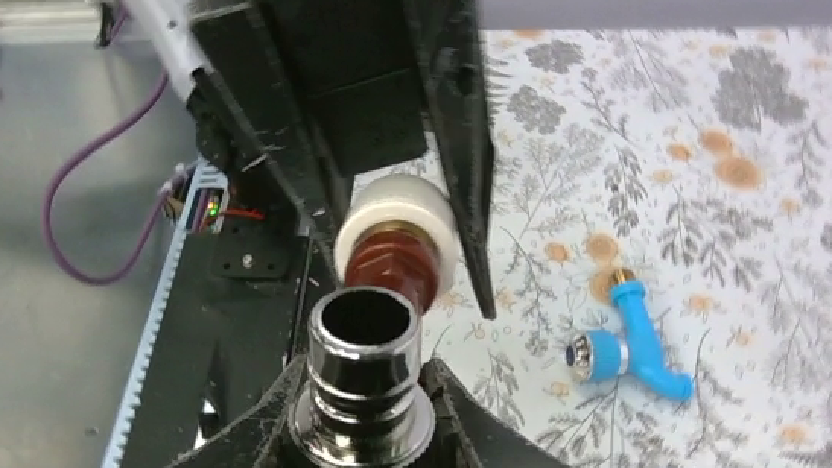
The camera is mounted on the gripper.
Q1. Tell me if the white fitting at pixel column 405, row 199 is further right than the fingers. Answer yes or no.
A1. yes

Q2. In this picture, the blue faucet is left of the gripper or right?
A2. right

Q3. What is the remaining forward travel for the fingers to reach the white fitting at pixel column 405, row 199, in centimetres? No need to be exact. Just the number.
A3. 5

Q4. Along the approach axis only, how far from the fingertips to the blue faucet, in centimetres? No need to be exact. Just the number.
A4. 15

